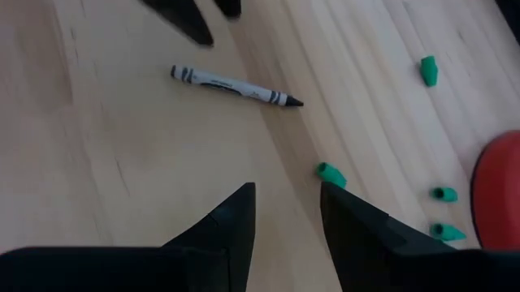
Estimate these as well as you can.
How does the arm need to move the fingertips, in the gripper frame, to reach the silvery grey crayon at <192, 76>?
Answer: The move is 5.8 cm to the left, 3.8 cm up and 8.4 cm forward.
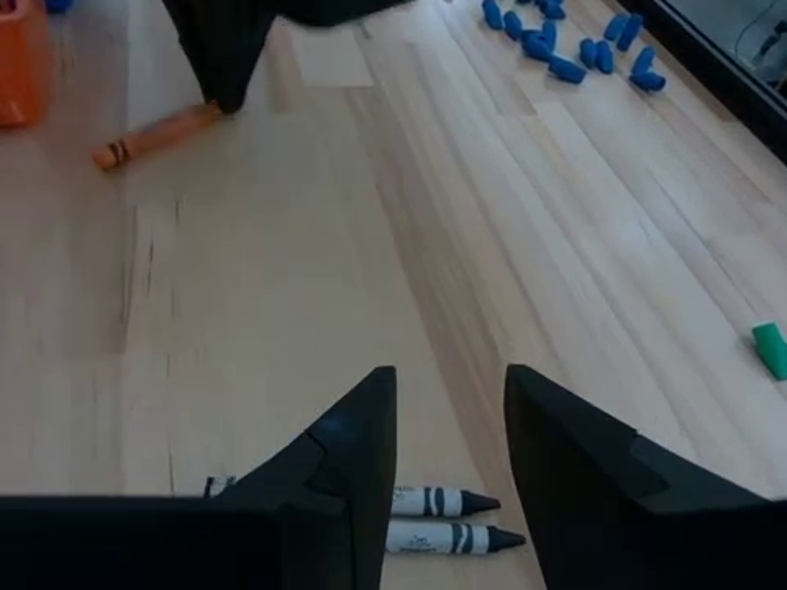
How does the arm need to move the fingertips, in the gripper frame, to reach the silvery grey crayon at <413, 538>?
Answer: The move is 0.6 cm to the left, 6.9 cm down and 2.9 cm forward.
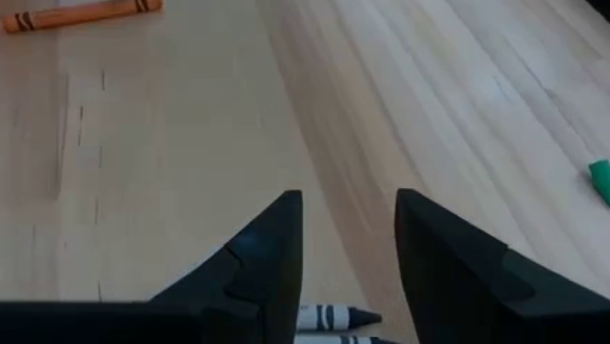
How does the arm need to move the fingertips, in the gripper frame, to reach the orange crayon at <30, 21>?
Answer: The move is 15.5 cm to the left, 2.6 cm up and 14.5 cm forward.
